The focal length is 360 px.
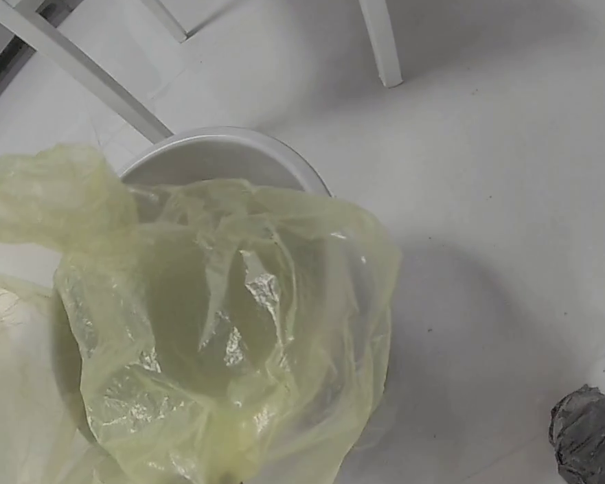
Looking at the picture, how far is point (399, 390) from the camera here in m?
0.358

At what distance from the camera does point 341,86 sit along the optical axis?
522 mm

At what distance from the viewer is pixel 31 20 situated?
0.281 m

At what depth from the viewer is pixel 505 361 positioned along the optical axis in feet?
1.107

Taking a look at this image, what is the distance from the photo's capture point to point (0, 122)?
1045 millimetres

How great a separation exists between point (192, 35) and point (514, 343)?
0.796 metres

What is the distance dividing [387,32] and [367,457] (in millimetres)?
476

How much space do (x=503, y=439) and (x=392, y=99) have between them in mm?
418

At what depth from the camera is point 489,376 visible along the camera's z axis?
1.105ft

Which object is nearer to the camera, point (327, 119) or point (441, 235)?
point (441, 235)

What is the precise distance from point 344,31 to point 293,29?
0.098m

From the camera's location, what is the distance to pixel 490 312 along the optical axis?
35.9 centimetres

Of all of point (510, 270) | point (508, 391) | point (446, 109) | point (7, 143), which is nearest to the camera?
point (508, 391)

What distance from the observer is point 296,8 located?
624 mm

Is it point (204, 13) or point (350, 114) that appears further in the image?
point (204, 13)

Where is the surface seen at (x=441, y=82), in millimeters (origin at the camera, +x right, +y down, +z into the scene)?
(194, -213, 472)

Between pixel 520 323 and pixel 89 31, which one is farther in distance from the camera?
pixel 89 31

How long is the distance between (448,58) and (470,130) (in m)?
0.126

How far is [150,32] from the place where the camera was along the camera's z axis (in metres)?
0.797

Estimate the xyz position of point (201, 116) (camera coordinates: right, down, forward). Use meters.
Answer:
(-0.168, -0.225, 0.602)

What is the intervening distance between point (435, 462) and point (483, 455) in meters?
0.048

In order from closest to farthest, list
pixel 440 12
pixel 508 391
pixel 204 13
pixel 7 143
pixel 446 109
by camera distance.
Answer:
pixel 508 391, pixel 446 109, pixel 440 12, pixel 204 13, pixel 7 143

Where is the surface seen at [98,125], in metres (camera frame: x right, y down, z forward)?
(-0.455, -0.288, 0.725)
